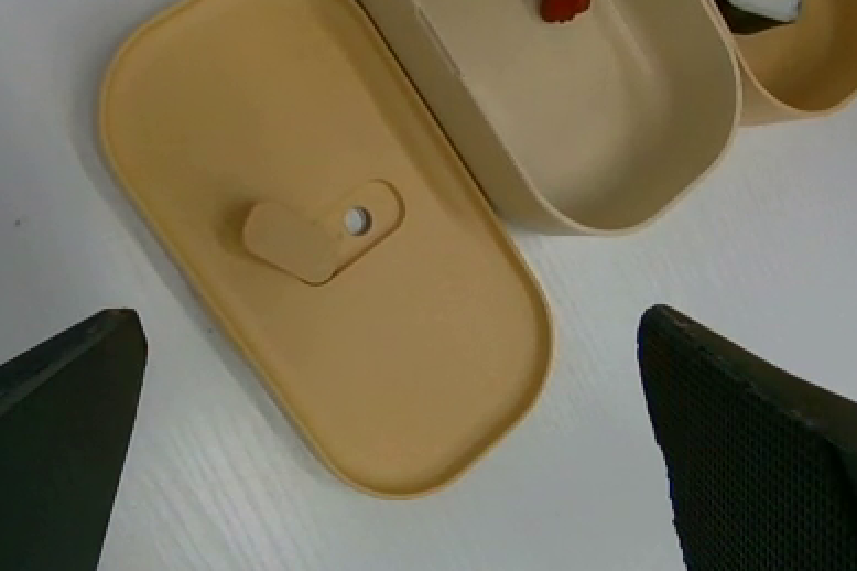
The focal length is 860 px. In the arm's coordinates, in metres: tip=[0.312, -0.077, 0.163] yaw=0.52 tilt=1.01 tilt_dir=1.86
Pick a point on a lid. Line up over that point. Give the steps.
Lid: pixel (269, 135)
Going straight down, the gripper lands at: (241, 318)
Error right in the picture: about 0.008 m
Error up in the picture: about 0.061 m
Picture right, in the arm's axes = (cos(yaw), sin(yaw)) = (cos(0.52), sin(0.52)) = (0.868, 0.497)
Picture up, in the arm's axes = (-sin(yaw), cos(yaw)) = (-0.497, 0.868)
Move = error right * picture right + error up * picture up = 0.008 * (0.868, 0.497) + 0.061 * (-0.497, 0.868) = (-0.023, 0.057) m
New position = tip + move = (0.312, -0.077) + (-0.023, 0.057) = (0.289, -0.020) m
Length of the move = sqrt((-0.023)^2 + 0.057^2) = 0.061 m
Lined up to begin with (within 0.02 m)? 0.061 >= 0.02, so no
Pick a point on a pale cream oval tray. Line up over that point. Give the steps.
Pale cream oval tray: pixel (582, 120)
Going straight down, the gripper lands at: (241, 318)
Error right in the picture: about 0.133 m
Error up in the picture: about 0.076 m
Picture right, in the arm's axes = (cos(yaw), sin(yaw)) = (cos(0.52), sin(0.52)) = (0.868, 0.497)
Picture up, in the arm's axes = (-sin(yaw), cos(yaw)) = (-0.497, 0.868)
Move = error right * picture right + error up * picture up = 0.133 * (0.868, 0.497) + 0.076 * (-0.497, 0.868) = (0.078, 0.132) m
New position = tip + move = (0.312, -0.077) + (0.078, 0.132) = (0.390, 0.055) m
Length of the move = sqrt(0.078^2 + 0.132^2) = 0.153 m
Lined up to begin with (within 0.02 m)? 0.153 >= 0.02, so no
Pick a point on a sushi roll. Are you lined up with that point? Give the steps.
Sushi roll: pixel (758, 3)
Going straight down, the gripper lands at: (241, 318)
Error right in the picture: about 0.200 m
Error up in the picture: about 0.123 m
Picture right, in the arm's axes = (cos(yaw), sin(yaw)) = (cos(0.52), sin(0.52)) = (0.868, 0.497)
Picture up, in the arm's axes = (-sin(yaw), cos(yaw)) = (-0.497, 0.868)
Move = error right * picture right + error up * picture up = 0.200 * (0.868, 0.497) + 0.123 * (-0.497, 0.868) = (0.112, 0.206) m
New position = tip + move = (0.312, -0.077) + (0.112, 0.206) = (0.424, 0.129) m
Length of the move = sqrt(0.112^2 + 0.206^2) = 0.234 m
Lined up (within 0.02 m)? 0.234 >= 0.02, so no
